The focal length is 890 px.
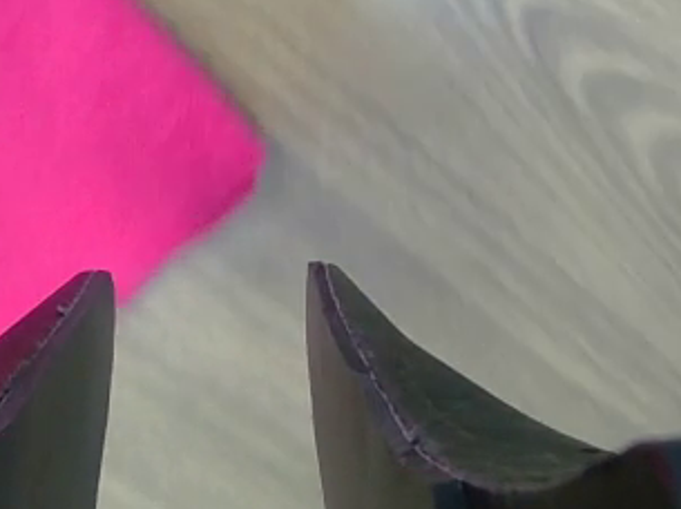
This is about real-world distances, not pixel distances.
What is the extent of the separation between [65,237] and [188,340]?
0.04 meters

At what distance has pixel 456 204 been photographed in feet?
0.69

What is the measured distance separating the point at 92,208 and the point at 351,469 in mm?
119

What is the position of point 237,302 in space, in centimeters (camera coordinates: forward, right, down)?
(21.3, -2.5, 1.1)

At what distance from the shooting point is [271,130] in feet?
0.63

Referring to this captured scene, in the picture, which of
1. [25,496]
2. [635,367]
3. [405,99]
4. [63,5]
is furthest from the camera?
[635,367]

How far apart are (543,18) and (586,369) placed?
9.4cm

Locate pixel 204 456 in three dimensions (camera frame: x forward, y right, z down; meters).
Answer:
(0.234, -0.036, 0.053)

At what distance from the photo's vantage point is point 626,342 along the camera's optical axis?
235 mm

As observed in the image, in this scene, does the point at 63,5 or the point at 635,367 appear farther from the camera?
the point at 635,367

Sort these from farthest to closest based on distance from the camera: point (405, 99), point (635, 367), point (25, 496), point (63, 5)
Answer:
point (635, 367)
point (405, 99)
point (63, 5)
point (25, 496)

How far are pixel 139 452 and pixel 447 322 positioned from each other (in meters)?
0.09

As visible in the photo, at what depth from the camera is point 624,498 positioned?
37 millimetres

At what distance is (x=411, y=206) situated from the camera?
0.680ft

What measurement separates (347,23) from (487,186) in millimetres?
52

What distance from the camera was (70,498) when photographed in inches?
4.27

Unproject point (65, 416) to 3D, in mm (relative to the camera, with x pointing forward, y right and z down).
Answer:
(106, -33, 20)

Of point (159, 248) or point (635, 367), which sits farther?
point (635, 367)

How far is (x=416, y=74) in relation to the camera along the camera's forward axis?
7.55 inches

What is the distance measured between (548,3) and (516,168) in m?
0.04

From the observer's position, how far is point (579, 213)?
215 mm

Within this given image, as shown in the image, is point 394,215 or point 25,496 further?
point 394,215

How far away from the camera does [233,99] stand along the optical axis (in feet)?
0.62
